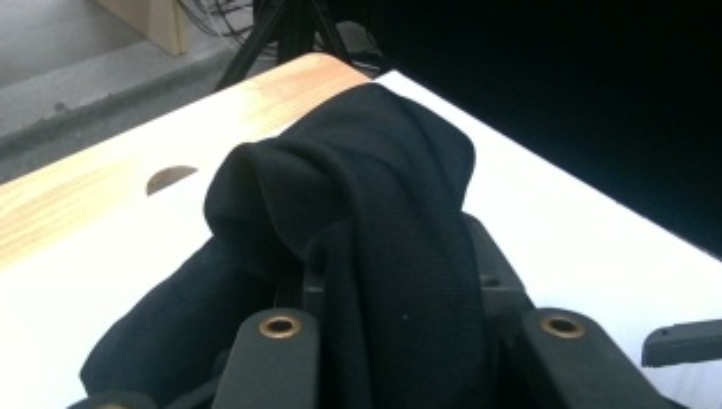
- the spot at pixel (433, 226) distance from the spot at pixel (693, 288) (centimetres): 37.7
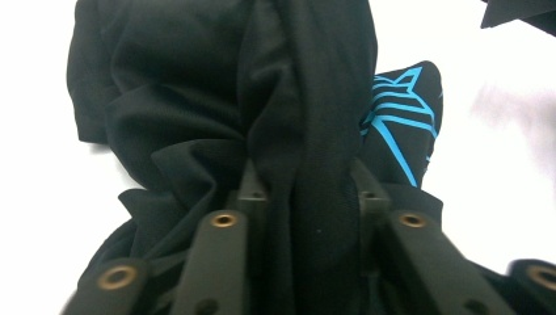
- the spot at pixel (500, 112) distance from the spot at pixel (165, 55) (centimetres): 25.3
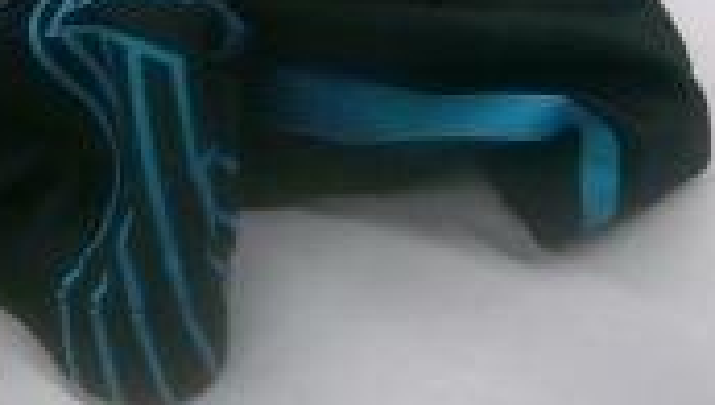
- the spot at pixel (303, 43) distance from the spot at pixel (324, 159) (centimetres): 3.0
